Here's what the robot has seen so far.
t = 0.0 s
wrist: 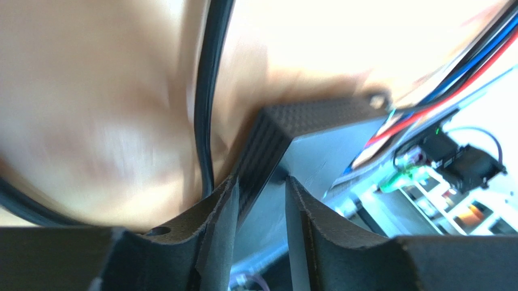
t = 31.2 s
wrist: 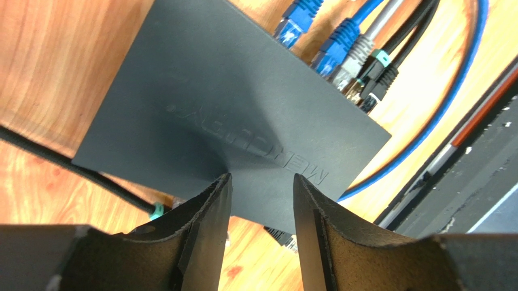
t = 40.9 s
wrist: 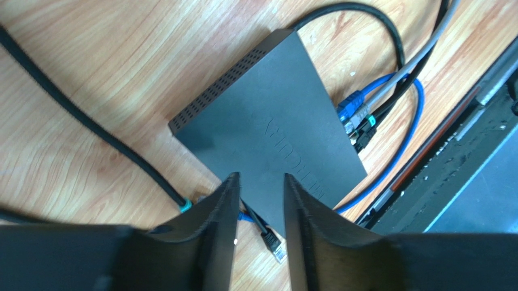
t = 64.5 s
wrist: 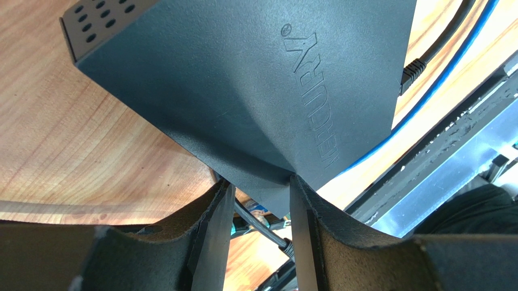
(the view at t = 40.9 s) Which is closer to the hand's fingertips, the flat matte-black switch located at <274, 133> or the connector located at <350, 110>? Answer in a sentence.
Between the flat matte-black switch located at <274, 133> and the connector located at <350, 110>, my fingertips are closest to the flat matte-black switch.
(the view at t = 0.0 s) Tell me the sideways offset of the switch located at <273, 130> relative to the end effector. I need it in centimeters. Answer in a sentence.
To line the gripper up with the switch located at <273, 130>, it needs to move 0.6 centimeters right.
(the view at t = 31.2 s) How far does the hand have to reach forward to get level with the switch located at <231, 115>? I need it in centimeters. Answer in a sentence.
Ignoring sideways offset, the switch located at <231, 115> is ahead of the fingertips along the gripper's axis by 1.8 centimeters.
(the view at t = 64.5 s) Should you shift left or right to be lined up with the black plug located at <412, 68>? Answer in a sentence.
Relative to the end effector, the black plug located at <412, 68> falls on the right.
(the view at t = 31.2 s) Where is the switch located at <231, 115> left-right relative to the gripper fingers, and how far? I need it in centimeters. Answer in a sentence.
I need to move sideways to line up with the switch located at <231, 115>, and the move is 1.5 centimeters left.
